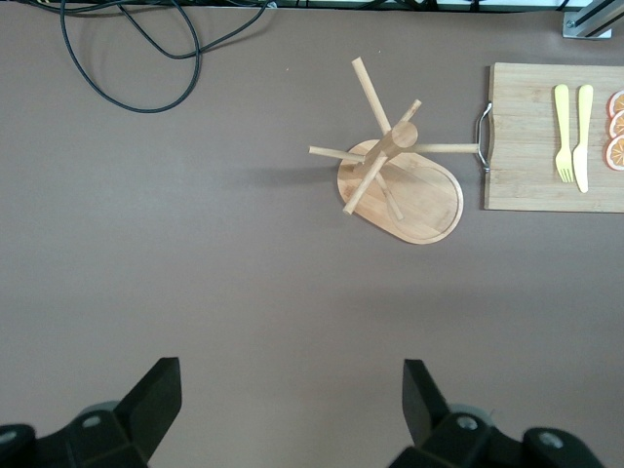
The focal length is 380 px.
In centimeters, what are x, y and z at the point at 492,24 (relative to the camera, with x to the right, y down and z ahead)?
(29.5, -35.5, 62.2)

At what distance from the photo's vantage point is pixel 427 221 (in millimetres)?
630

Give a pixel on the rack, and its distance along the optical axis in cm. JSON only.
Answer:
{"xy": [400, 176], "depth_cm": 62.5}

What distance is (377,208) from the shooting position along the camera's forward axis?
0.626m

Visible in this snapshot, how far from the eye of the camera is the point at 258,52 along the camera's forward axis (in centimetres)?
61.6

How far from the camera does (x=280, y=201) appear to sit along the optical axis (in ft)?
2.071

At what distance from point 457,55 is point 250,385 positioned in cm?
65.8

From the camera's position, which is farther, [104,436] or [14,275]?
[14,275]

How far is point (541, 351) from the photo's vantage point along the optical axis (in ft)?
2.154

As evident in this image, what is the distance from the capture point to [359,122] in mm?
627

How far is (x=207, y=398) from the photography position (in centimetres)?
64.6

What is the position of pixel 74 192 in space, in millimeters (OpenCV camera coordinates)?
(-399, -76, 621)

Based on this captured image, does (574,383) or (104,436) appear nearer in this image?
(104,436)

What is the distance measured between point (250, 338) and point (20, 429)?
1.812 feet

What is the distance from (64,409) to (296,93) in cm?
66.5

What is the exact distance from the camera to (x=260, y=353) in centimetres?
64.4

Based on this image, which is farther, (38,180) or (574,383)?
(574,383)

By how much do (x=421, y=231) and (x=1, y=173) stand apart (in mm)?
700

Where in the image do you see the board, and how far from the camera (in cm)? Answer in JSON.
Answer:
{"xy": [547, 137], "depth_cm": 61.9}
